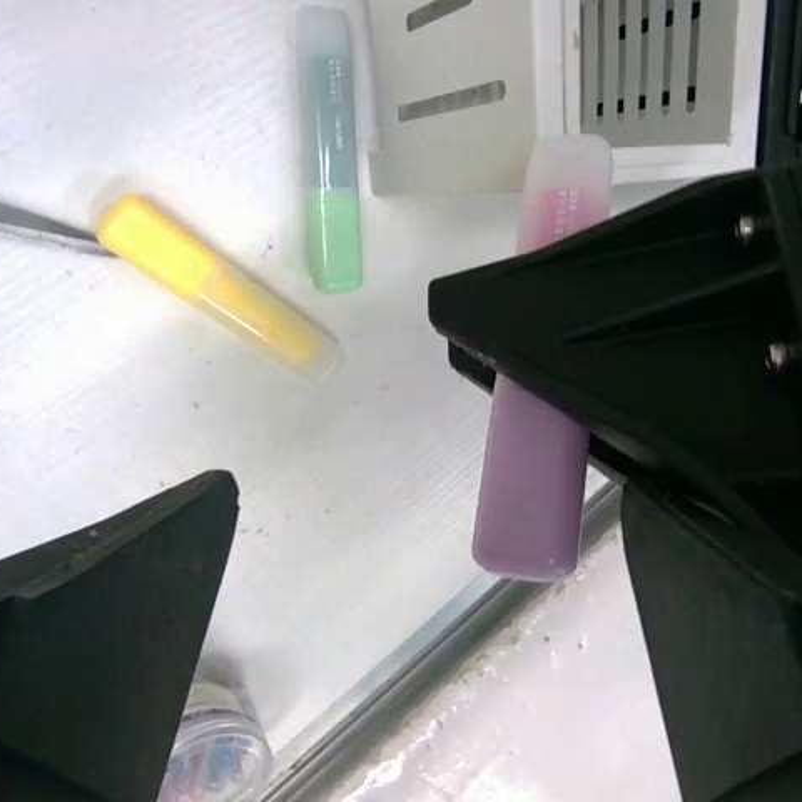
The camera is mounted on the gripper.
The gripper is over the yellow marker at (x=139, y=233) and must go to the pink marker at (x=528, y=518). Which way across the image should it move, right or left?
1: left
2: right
2
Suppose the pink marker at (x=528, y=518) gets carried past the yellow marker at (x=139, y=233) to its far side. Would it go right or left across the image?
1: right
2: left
2
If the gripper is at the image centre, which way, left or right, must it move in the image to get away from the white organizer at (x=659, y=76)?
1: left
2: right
1
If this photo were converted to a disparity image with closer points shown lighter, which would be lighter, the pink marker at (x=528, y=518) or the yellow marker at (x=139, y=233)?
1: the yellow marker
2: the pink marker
2
